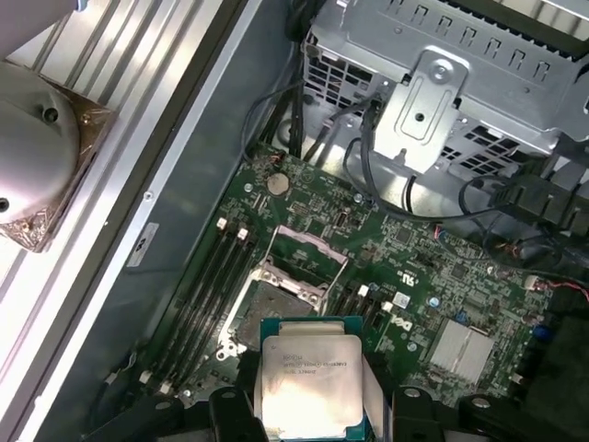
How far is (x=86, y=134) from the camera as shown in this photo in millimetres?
355

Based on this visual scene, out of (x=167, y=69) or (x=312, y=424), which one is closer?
(x=312, y=424)

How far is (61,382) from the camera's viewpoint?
18.0 centimetres

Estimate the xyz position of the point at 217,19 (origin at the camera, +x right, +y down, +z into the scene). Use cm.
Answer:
(-3.9, -10.8, 19.1)

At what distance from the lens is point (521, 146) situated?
262 millimetres

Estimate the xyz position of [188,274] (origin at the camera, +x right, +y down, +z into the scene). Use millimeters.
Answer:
(-94, 45, 330)

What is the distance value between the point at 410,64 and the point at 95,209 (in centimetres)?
31.4

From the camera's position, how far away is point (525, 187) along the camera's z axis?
0.256m

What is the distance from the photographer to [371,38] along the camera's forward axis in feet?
0.852

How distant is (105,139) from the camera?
14.38 inches

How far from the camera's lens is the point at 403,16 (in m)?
0.260

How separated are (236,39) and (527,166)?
228mm

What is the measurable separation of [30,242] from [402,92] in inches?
14.22

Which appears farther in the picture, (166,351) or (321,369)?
(166,351)

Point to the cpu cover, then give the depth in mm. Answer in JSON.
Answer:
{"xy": [305, 258], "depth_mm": 330}

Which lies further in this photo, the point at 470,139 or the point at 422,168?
the point at 470,139

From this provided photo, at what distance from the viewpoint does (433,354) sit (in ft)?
1.023

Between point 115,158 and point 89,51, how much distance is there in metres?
0.119
